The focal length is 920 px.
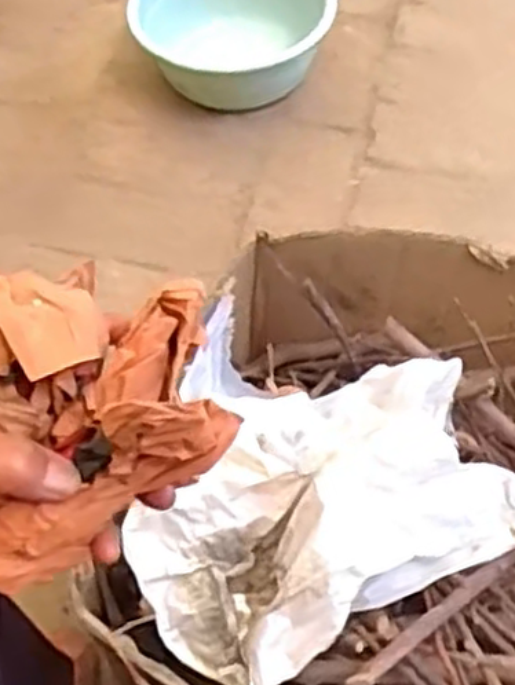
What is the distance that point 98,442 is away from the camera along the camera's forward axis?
36.7cm

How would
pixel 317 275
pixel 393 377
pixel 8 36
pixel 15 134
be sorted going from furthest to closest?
pixel 8 36 > pixel 15 134 > pixel 317 275 > pixel 393 377

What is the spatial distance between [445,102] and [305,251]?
0.521m

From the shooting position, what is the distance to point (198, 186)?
115.3cm

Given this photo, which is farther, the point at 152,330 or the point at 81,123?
the point at 81,123

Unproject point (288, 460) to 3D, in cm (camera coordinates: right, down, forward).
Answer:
(2.4, 8.6, 68.6)

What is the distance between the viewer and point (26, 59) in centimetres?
132.7

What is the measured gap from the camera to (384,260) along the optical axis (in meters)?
0.801

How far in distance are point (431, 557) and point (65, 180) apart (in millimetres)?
713

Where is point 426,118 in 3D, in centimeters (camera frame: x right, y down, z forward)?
(22.9, -30.4, 120.7)

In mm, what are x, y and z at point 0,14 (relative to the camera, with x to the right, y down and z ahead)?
(-391, -502, 1393)

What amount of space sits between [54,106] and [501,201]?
2.046 ft

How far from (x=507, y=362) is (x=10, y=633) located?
0.476 m

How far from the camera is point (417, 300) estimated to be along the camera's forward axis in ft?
2.707

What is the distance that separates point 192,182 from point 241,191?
0.214 ft

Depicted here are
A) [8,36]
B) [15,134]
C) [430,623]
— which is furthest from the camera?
[8,36]

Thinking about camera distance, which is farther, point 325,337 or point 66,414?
point 325,337

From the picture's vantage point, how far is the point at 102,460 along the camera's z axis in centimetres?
37.9

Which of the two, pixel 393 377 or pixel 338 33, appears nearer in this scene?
pixel 393 377

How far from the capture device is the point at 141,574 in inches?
25.52

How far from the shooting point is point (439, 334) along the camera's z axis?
0.881m

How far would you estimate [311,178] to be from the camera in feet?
3.742

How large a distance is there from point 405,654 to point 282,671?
9.1 cm
